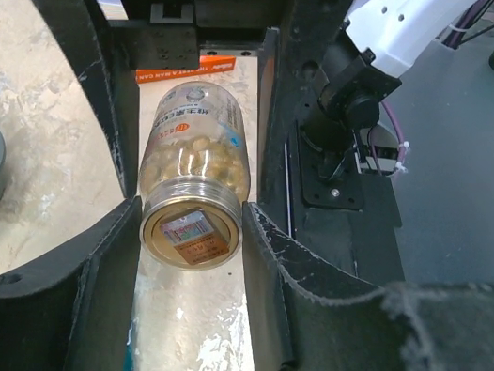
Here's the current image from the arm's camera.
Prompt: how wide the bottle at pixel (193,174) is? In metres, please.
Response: 0.047 m

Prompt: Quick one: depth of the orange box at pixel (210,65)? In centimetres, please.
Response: 51.6 cm

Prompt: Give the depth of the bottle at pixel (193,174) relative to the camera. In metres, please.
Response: 0.143 m

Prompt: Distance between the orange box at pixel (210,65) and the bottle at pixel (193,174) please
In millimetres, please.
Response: 395 mm

